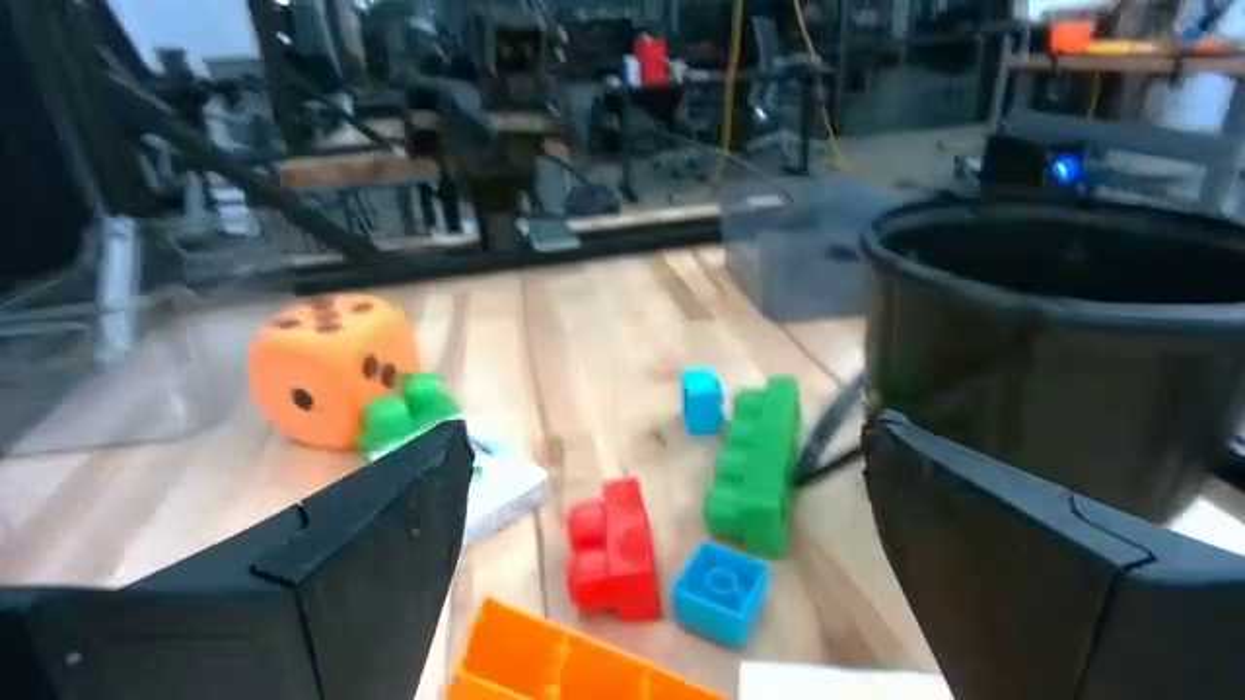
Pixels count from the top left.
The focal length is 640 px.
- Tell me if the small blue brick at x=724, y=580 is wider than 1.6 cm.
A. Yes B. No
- A.
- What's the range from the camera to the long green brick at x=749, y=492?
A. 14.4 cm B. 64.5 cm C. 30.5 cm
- C.
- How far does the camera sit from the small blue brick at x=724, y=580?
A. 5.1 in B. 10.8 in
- B.
